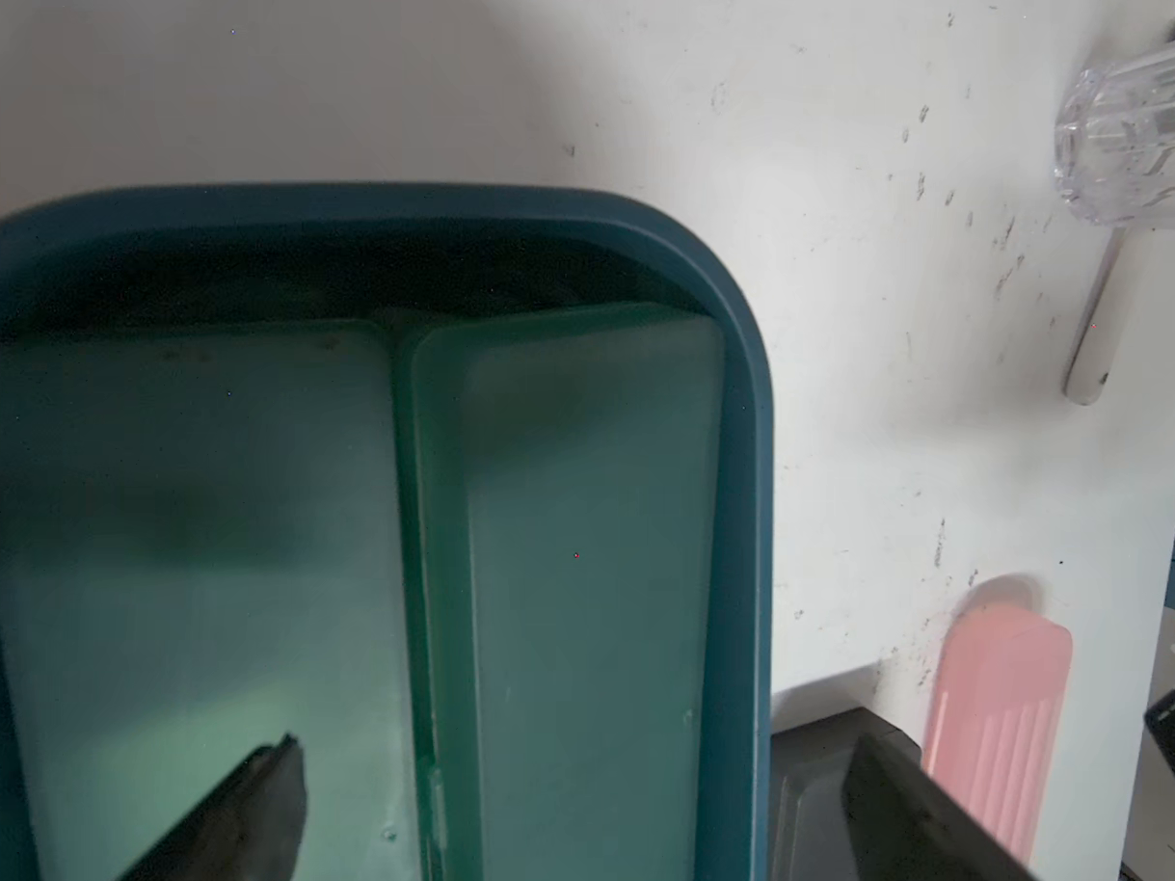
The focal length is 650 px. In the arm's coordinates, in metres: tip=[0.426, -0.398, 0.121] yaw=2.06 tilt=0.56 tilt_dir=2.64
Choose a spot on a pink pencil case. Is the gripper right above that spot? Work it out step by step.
Pink pencil case: at (1001, 679)
Where the gripper would land: (494, 656)
Error right in the picture ≈ 0.265 m
Error up in the picture ≈ -0.104 m
Picture right, in the arm's axes = (cos(yaw), sin(yaw)) = (cos(2.06), sin(2.06)) = (-0.470, 0.883)
Picture up, in the arm's axes = (-sin(yaw), cos(yaw)) = (-0.883, -0.470)
Move = error right × picture right + error up × picture up = 0.265 × (-0.470, 0.883) + (-0.104) × (-0.883, -0.470) = (-0.033, 0.283) m
Goal = tip + move = (0.426, -0.398) + (-0.033, 0.283) = (0.393, -0.115) m
Length of the move = √((-0.033)² + 0.283²) = 0.285 m
Lined up (within 0.02 m)? 0.285 ≥ 0.02, so no
